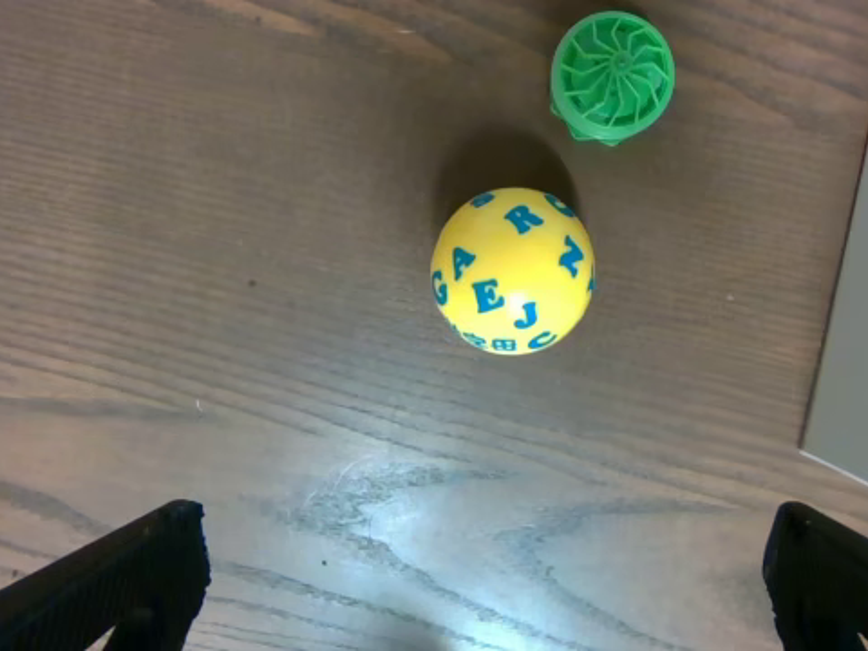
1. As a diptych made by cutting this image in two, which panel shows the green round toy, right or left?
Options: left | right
right
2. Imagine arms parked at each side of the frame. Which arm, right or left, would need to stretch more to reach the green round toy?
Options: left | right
left
